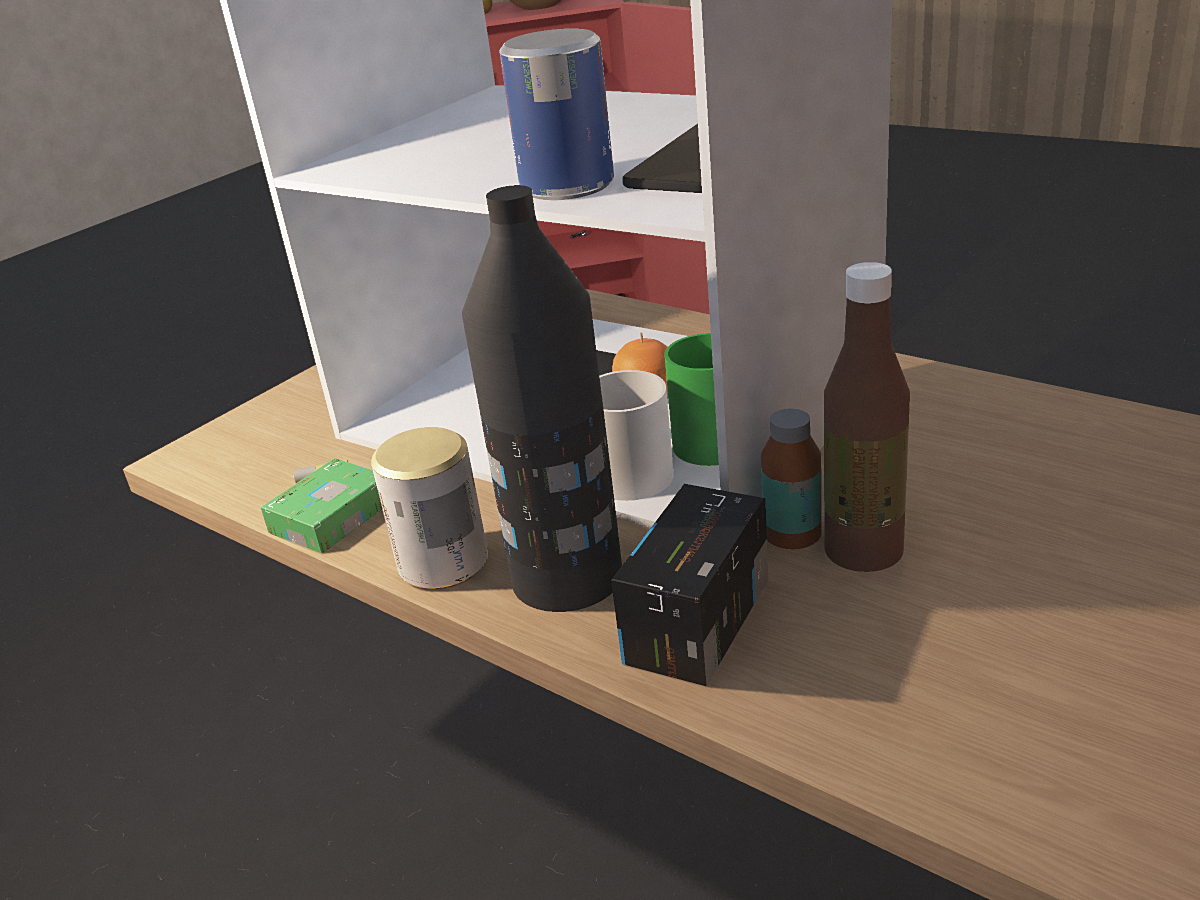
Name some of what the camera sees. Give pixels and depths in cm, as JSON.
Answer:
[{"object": "can", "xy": [430, 507], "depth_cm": 84.5}, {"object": "mug", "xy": [637, 433], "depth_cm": 92.1}]

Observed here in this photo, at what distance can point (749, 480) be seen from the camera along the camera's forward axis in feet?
2.913

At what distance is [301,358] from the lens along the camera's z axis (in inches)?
108.85

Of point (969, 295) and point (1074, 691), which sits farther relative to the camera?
point (969, 295)

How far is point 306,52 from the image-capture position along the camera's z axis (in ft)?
3.217

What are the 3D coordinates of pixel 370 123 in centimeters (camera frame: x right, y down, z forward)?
(-21.6, -30.8, 106.0)

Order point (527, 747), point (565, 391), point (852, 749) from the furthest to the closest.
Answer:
point (527, 747), point (565, 391), point (852, 749)

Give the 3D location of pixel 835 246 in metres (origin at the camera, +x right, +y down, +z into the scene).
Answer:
(0.196, -0.169, 0.935)

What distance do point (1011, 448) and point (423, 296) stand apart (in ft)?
1.957

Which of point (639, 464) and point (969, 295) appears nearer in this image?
point (639, 464)

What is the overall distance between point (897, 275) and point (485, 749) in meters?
1.754

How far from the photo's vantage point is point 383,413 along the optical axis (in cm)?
113.7

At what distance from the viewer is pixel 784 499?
0.861 m

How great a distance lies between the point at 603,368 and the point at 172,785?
3.033 ft

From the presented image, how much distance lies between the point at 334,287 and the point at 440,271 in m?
0.150

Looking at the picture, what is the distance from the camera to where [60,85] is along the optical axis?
3692 millimetres

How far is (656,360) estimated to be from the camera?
1067 mm

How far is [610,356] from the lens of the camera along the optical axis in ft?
3.852
